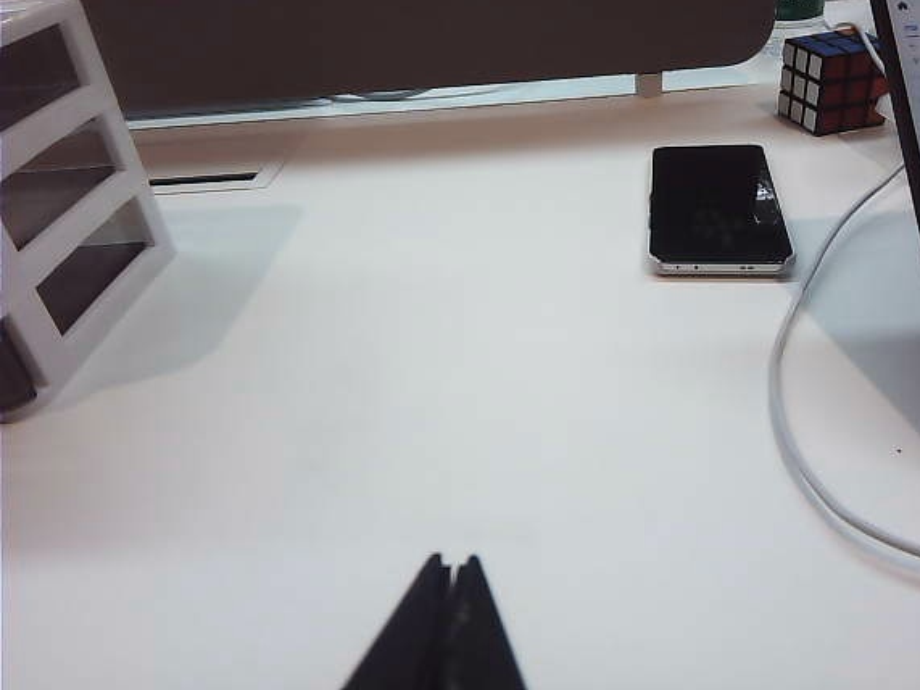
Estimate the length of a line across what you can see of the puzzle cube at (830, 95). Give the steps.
Physical span ~ 7.4 cm
Opposite edges: (820, 33), (837, 133)
Span in the image = sqrt((837 - 820)**2 + (133 - 33)**2) = 101 px
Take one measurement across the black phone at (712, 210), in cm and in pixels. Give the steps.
Physical span ~ 7.8 cm
Opposite edges: (648, 210), (782, 210)
Span in the image = 782 - 648 = 134 px
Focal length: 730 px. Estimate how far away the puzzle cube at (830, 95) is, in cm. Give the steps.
Distance from the camera = focal length * physical span / span in the image = 730 * 7.4 / 101 = 53.5 cm
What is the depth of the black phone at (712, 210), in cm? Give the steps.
Distance from the camera = focal length * physical span / span in the image = 730 * 7.8 / 134 = 42.5 cm
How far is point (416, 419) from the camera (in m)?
0.32
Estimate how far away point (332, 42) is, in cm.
61.7
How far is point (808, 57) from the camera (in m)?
0.53
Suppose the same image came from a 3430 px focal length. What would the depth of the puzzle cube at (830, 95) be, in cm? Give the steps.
Distance from the camera = focal length * physical span / span in the image = 3430 * 7.4 / 101 = 251.3 cm
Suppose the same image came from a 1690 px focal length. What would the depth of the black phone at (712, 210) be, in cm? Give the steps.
Distance from the camera = focal length * physical span / span in the image = 1690 * 7.8 / 134 = 98.4 cm
